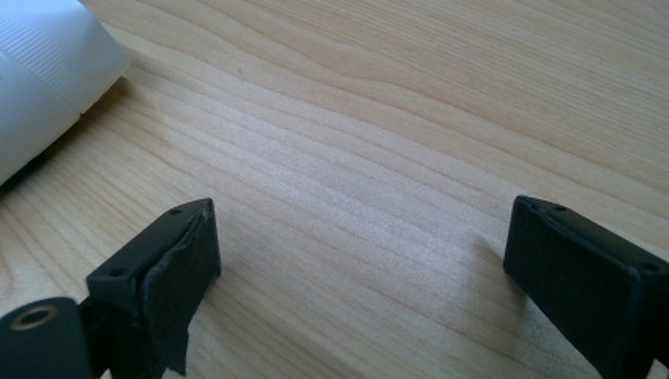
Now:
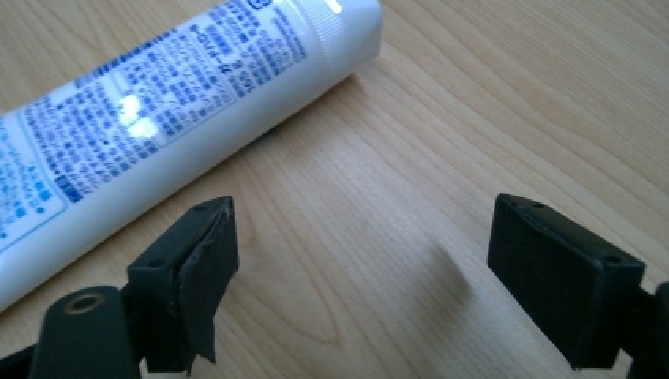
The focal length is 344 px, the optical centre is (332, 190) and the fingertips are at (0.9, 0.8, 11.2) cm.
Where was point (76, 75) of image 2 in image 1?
out of view
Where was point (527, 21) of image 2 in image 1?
out of view
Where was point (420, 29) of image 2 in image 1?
[203, 25]
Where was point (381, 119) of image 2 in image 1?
[161, 123]
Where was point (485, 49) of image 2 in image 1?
[273, 27]
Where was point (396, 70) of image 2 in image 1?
[179, 71]
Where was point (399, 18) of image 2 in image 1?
[182, 20]
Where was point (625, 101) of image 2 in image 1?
[420, 37]
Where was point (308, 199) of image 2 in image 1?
[79, 228]
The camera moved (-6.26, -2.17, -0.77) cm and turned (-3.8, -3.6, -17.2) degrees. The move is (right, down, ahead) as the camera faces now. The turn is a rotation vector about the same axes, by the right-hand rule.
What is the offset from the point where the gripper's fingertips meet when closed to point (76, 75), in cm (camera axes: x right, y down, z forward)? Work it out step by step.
Same point in image 1: out of view, so can't triangulate
Estimated depth ≈ 13.0 cm
Right of the camera = (x - centre x) · depth / focal length = (76 - 332) · 13.0 / 344 = -9.7 cm
Down from the camera = (y - centre y) · depth / focal length = (75 - 190) · 13.0 / 344 = -4.3 cm
Offset = (right, down, depth) - fingertips = (-9.7, -4.3, 13.0) - (0.9, 0.8, 11.2) = (-10.6, -5.1, 1.8) cm
If I closed now, would that point be between the fingertips? no
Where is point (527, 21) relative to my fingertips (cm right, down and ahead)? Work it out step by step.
Same point in image 1: out of view, so can't triangulate
Estimated depth ≈ 16.6 cm
Right of the camera ≈ 9.5 cm
Down from the camera ≈ -8.3 cm
Offset = (right, down, depth) - fingertips = (9.5, -8.3, 16.6) - (0.9, 0.8, 11.2) = (8.6, -9.1, 5.4) cm
If I closed now, would that point be between the fingertips? no
